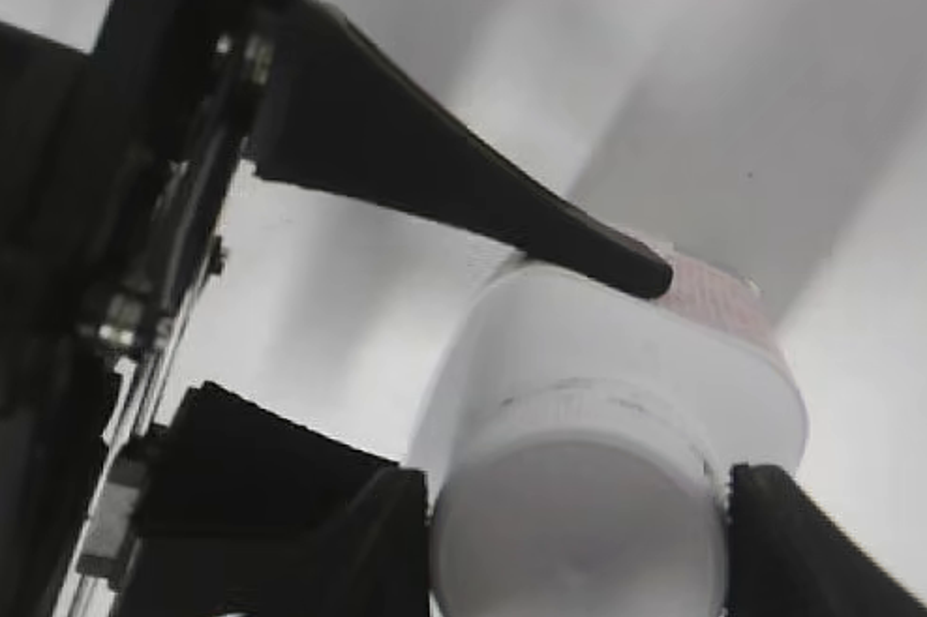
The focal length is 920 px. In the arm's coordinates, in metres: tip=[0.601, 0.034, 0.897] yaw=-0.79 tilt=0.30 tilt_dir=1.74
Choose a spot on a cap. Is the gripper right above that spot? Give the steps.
Cap: at (575, 563)
Spot straight below the gripper: (582, 536)
Offset right in the image ~ 0.001 m
Offset up in the image ~ -0.002 m
Image right, in the arm's axes = (cos(yaw), sin(yaw)) = (cos(-0.79), sin(-0.79)) = (0.704, -0.710)
Image up, in the arm's axes = (-sin(yaw), cos(yaw)) = (0.710, 0.704)
Move = offset right * image right + offset up * image up = 0.001 * (0.704, -0.710) + (-0.002) * (0.710, 0.704) = (-0.001, -0.002) m
New position = tip + move = (0.601, 0.034) + (-0.001, -0.002) = (0.600, 0.032) m
Length of the move = sqrt((-0.001)**2 + (-0.002)**2) = 0.002 m
Lined up (within 0.02 m)? 0.002 < 0.02, so yes
